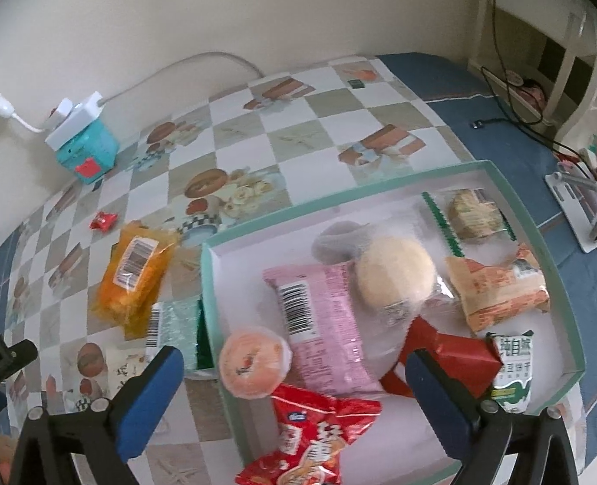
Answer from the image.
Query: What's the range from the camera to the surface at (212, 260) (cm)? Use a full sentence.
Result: Seen from the camera, the surface at (212, 260) lies at a depth of 21.8 centimetres.
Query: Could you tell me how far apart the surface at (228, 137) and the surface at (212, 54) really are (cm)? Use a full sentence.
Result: A string stretched from the surface at (228, 137) to the surface at (212, 54) would measure 16.6 centimetres.
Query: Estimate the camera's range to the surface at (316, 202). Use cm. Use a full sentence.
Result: In camera coordinates, the surface at (316, 202) has a depth of 21.8 centimetres.
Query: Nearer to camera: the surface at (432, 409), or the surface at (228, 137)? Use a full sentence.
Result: In the depth comparison of the surface at (432, 409) and the surface at (228, 137), the closer one is the surface at (432, 409).
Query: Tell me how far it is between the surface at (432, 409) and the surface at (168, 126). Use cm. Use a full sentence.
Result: In the real scene, the surface at (432, 409) and the surface at (168, 126) are separated by 46.0 centimetres, point to point.
